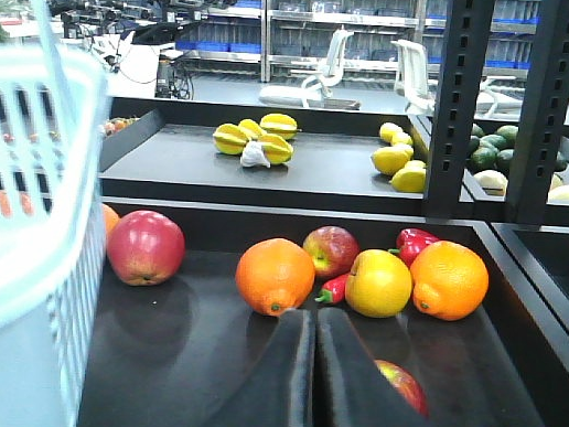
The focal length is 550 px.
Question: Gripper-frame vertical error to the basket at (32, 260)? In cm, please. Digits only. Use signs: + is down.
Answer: 3

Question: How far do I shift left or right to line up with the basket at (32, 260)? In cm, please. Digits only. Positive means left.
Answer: 12

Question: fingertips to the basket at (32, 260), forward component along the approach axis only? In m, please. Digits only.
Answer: 0.11

